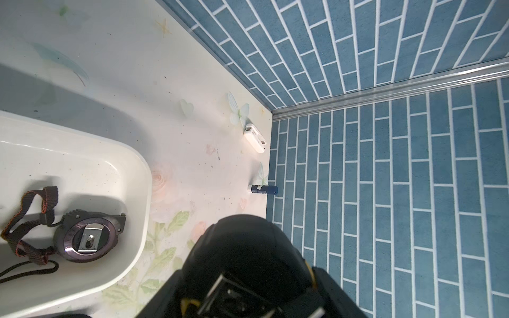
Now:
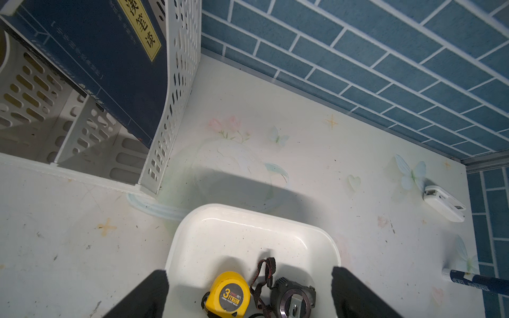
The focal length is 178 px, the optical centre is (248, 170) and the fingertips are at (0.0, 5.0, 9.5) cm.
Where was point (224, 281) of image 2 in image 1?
out of view
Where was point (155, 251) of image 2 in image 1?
out of view
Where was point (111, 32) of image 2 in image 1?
out of view
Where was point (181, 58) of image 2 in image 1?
out of view
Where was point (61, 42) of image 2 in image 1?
out of view
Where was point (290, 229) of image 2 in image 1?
[91, 149]
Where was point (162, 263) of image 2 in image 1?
out of view
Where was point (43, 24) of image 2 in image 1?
out of view
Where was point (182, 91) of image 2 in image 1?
out of view
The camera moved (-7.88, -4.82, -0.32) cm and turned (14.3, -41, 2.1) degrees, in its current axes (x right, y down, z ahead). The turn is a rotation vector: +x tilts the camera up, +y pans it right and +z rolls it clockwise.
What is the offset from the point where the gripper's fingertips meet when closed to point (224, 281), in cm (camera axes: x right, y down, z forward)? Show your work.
Match in image 1: out of view, so can't triangulate
Depth ≈ 25.7 cm
Right of the camera ≈ -3.5 cm
Down from the camera ≈ 15.0 cm
From the fingertips = (right, down, depth) − fingertips = (-3.5, 15.0, 25.7) − (0.0, 5.0, 9.5) = (-3.5, 10.0, 16.2) cm
Between the fingers? no
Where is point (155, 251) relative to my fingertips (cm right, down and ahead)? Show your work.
Match in image 1: out of view, so can't triangulate
Depth ≈ 26.4 cm
Right of the camera ≈ -13.8 cm
Down from the camera ≈ 11.3 cm
From the fingertips = (right, down, depth) − fingertips = (-13.8, 11.3, 26.4) − (0.0, 5.0, 9.5) = (-13.8, 6.3, 16.9) cm
Between the fingers? no
